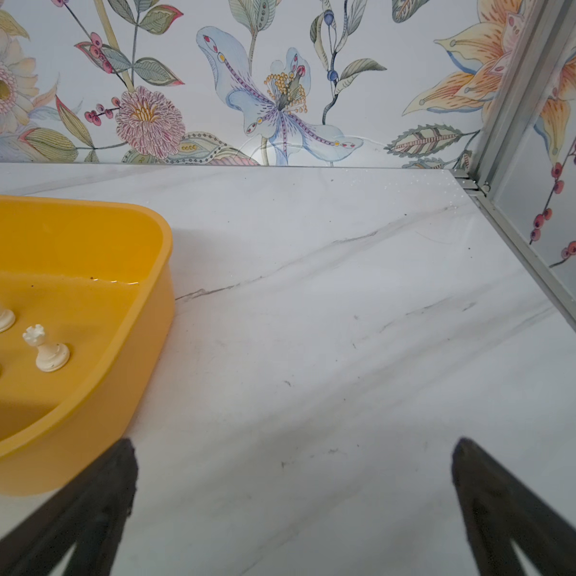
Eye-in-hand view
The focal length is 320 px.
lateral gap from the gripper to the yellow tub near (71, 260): 17.4 centimeters to the left.
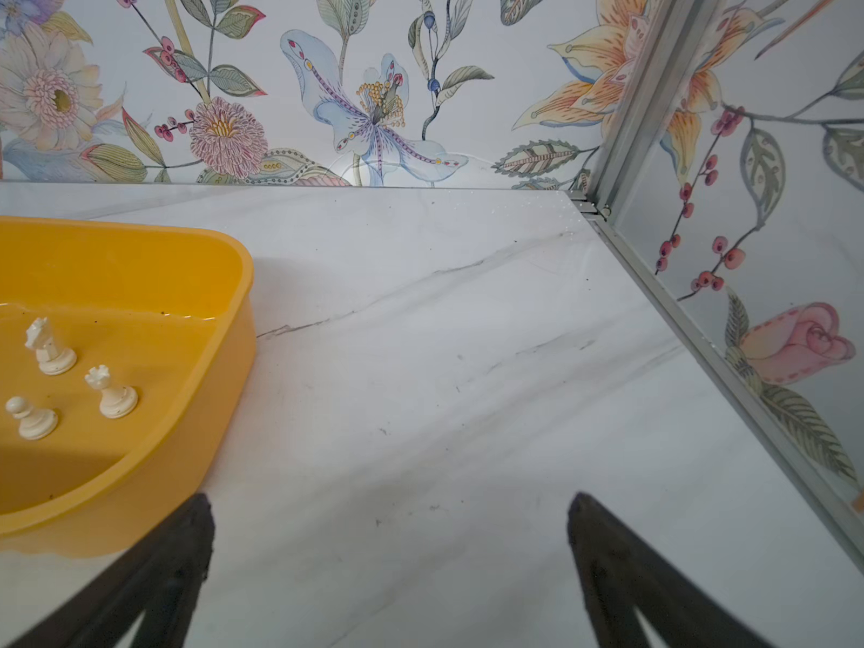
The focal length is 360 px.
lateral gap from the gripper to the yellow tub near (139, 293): 17.4 centimeters to the left.
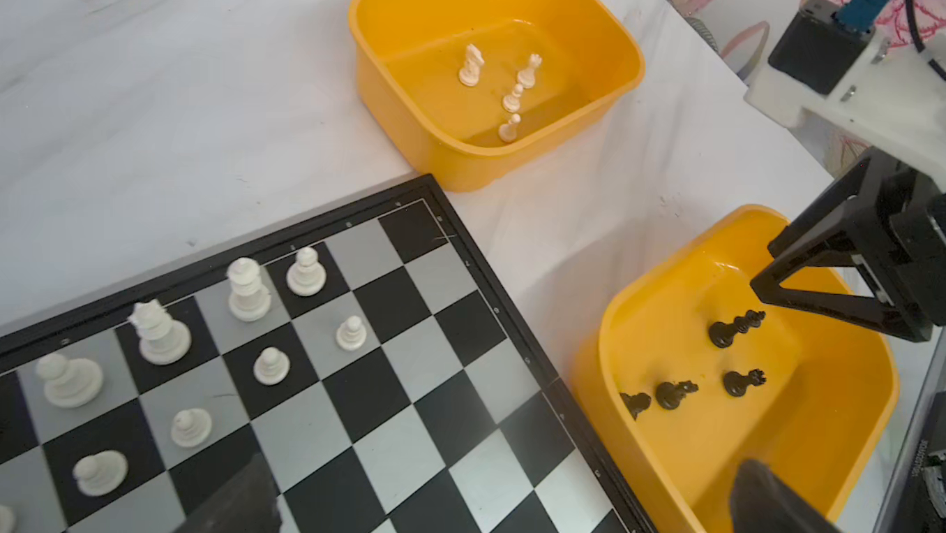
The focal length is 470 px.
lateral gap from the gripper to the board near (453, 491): 2.5 centimeters to the left.
